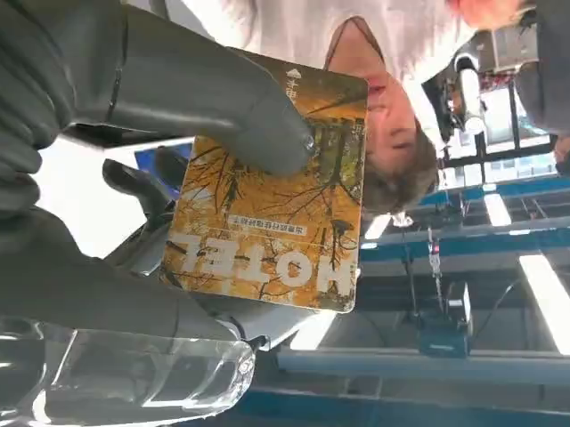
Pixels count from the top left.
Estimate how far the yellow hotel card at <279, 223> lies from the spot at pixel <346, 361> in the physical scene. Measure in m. about 2.58 meters
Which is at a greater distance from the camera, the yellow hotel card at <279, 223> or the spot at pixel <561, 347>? the spot at pixel <561, 347>
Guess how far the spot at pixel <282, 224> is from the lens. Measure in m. about 0.11 meters
